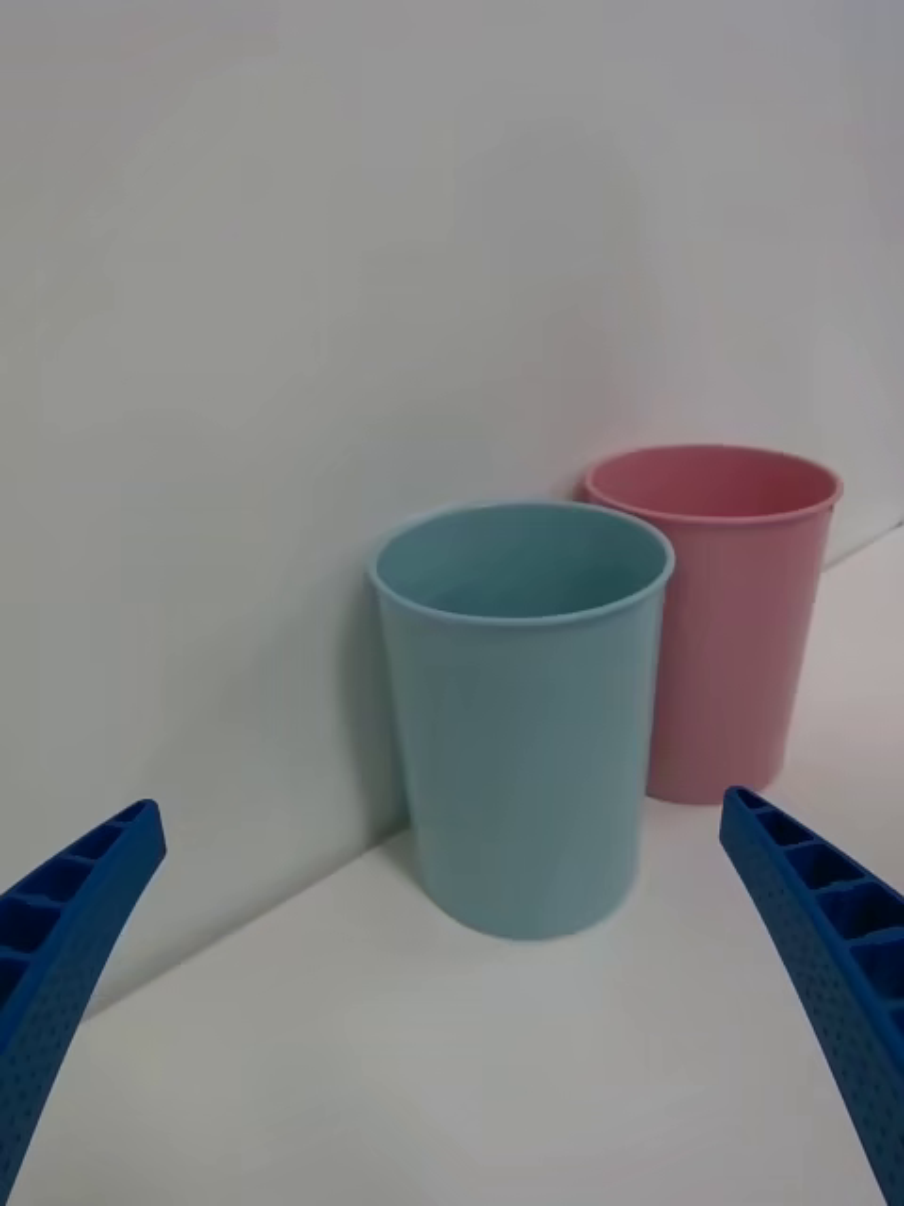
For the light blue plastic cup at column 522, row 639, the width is 144 millimeters.
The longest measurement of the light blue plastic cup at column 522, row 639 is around 270 millimeters.
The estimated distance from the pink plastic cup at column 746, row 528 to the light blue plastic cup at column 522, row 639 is 178 millimeters.
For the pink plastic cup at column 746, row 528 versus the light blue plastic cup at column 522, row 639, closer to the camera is the light blue plastic cup.
